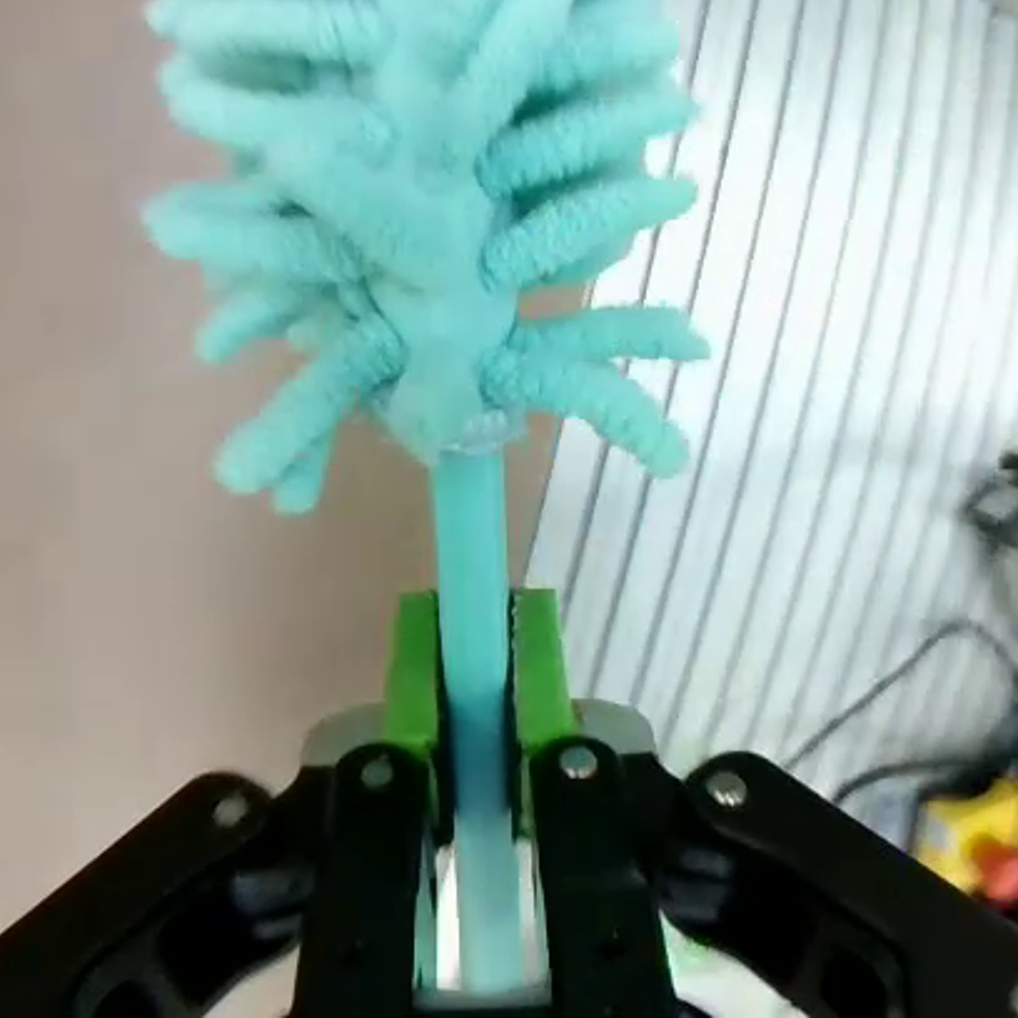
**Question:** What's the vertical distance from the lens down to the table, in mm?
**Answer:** 474 mm

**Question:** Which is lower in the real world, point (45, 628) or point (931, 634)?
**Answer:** point (931, 634)

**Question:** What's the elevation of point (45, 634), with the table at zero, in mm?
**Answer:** 147 mm

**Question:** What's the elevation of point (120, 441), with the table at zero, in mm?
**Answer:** 146 mm

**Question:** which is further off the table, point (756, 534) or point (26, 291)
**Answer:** point (26, 291)

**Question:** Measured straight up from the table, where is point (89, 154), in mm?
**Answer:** 147 mm

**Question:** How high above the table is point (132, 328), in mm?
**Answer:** 146 mm

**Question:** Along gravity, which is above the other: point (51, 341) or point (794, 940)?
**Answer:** point (794, 940)

